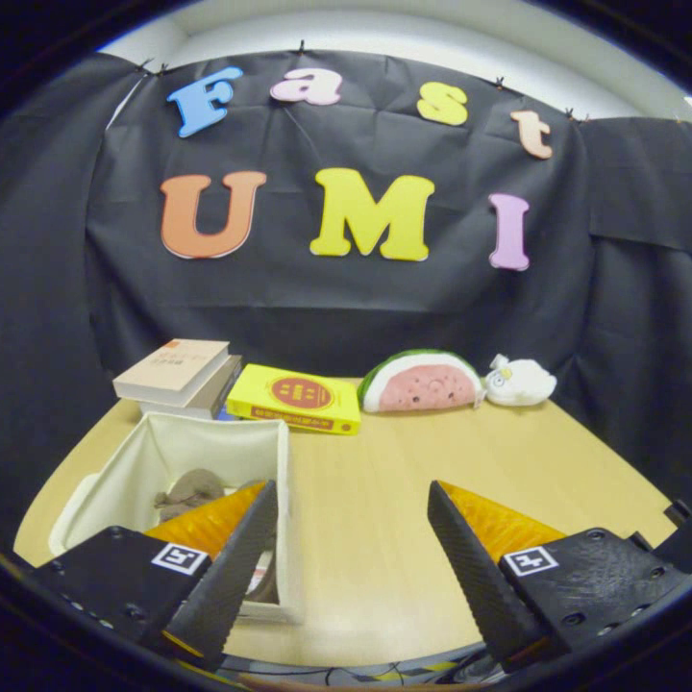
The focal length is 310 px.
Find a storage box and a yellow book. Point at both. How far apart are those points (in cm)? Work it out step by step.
Storage box: pixel (171, 445), depth ≈ 32.5 cm
Yellow book: pixel (312, 402), depth ≈ 60.2 cm
Gap in the image plane ≈ 14.8 cm
Depth gap = 60.2 - 32.5 = 27.7 cm
Straight-line distance = √(gap in the image plane² + depth gap²) = √(14.8² + 27.7²) = 31.4 cm
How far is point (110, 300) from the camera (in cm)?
73.5
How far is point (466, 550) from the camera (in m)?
0.082
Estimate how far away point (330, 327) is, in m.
0.911
